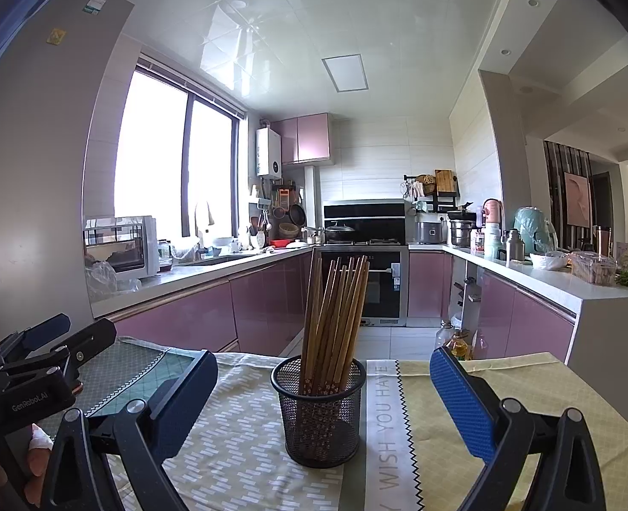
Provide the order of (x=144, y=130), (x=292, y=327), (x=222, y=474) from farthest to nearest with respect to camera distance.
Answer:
(x=292, y=327)
(x=144, y=130)
(x=222, y=474)

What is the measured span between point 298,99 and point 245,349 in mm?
2323

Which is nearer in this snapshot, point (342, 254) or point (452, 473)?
point (452, 473)

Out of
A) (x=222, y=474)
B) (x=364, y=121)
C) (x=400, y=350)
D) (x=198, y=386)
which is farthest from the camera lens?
(x=364, y=121)

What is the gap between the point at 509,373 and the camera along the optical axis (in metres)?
0.30

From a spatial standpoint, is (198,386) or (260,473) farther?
(260,473)

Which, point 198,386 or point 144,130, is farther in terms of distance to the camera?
point 144,130

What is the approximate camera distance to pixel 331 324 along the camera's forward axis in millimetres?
278

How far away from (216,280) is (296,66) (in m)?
1.78

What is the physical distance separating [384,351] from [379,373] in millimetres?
1739

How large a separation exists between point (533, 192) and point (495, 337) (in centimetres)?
151.0

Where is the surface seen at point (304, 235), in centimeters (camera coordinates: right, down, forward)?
(-10.9, -21.8, 291.0)

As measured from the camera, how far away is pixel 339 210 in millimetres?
2886

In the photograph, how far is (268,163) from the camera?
8.455ft

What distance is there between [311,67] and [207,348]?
83.57 inches

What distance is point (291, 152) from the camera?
9.238 ft

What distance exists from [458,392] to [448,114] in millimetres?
3210

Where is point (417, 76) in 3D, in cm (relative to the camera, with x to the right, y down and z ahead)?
(87.0, -158.3, 174.5)

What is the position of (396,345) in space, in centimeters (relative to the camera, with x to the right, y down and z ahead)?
(68.8, 74.0, 200.8)

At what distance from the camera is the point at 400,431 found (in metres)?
0.24

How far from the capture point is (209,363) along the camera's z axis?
0.319 feet

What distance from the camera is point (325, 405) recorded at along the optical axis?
7.49 inches

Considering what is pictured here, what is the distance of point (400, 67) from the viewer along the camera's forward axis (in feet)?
5.45
